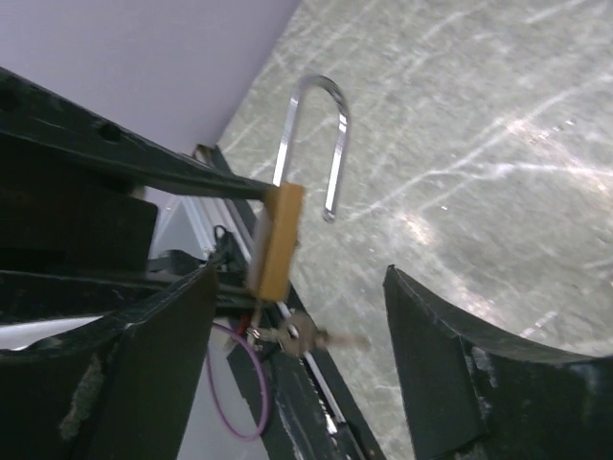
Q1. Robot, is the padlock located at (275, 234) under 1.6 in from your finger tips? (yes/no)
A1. yes

